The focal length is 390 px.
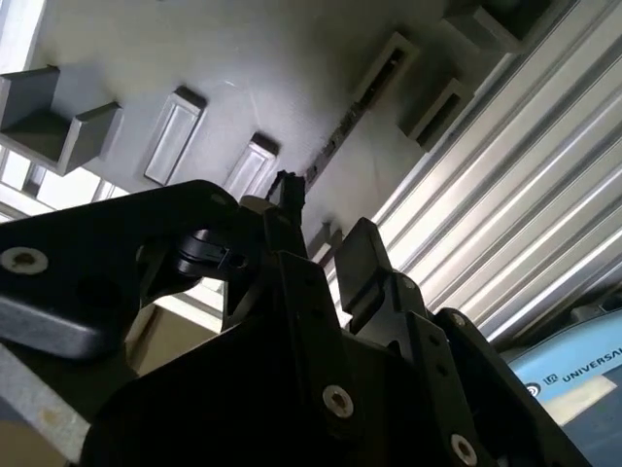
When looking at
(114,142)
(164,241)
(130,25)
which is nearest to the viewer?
(164,241)

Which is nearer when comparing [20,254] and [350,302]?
[20,254]

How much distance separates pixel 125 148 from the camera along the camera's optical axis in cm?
22.2

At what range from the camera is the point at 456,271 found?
0.902 feet

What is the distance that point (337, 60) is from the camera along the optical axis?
0.201m

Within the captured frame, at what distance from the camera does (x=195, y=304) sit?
29.1 cm

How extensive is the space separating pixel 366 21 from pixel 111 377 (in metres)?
0.193

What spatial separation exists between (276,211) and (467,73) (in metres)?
0.149

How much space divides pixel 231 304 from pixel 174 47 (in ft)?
0.510

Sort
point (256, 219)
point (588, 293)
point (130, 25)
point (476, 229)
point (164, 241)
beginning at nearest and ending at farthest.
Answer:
point (164, 241) < point (256, 219) < point (130, 25) < point (476, 229) < point (588, 293)

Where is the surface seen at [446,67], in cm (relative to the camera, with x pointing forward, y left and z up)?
(20.3, -7.2, 8.7)

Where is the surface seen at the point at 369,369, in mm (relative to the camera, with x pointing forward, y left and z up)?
(81, -13, -29)

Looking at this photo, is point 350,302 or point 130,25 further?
point 130,25

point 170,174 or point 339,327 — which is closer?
point 339,327

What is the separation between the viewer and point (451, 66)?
202 millimetres

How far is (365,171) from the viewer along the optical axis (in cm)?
23.1

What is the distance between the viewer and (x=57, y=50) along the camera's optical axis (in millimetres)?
200

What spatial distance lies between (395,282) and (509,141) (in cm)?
16.4

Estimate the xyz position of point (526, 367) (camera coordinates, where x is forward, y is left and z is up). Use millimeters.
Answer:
(270, -153, -95)

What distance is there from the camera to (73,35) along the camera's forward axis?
19.6 cm

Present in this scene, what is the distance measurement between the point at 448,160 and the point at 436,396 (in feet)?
0.620

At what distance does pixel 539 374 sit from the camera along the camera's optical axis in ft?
0.889

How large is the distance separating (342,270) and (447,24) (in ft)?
0.461
